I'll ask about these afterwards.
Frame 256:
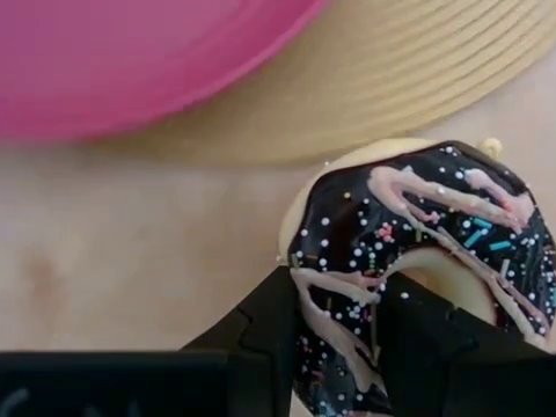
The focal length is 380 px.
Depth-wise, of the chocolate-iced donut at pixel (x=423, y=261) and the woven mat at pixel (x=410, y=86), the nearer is the chocolate-iced donut.
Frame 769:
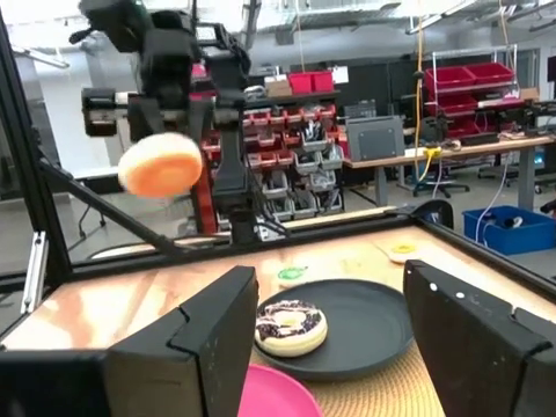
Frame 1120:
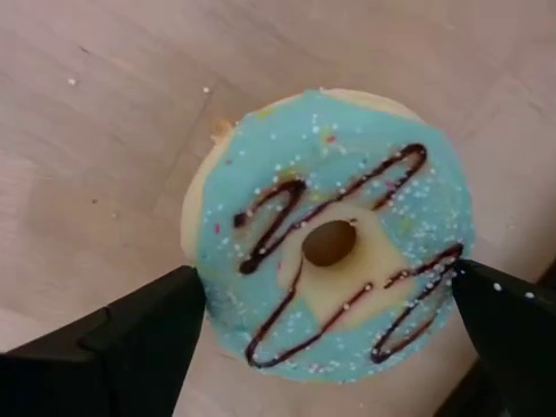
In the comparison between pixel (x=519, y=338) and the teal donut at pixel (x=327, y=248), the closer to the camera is pixel (x=519, y=338).
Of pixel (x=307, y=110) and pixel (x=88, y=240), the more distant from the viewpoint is pixel (x=88, y=240).
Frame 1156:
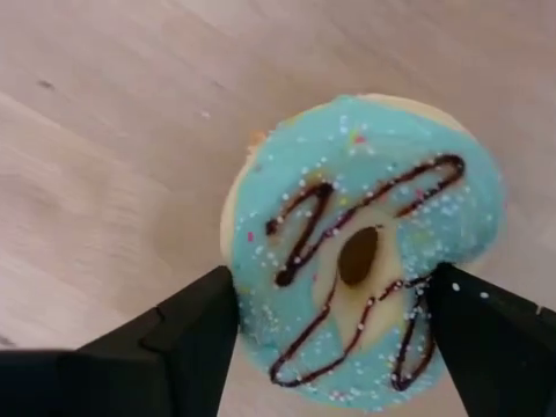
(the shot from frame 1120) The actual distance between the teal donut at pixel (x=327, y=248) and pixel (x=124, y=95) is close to 7.1 cm.
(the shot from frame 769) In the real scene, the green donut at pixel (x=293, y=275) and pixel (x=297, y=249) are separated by 14.5 cm, point to point.
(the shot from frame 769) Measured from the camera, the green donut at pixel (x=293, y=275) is 60.3 cm away.
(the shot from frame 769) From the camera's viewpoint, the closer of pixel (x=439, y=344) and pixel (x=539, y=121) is pixel (x=439, y=344).
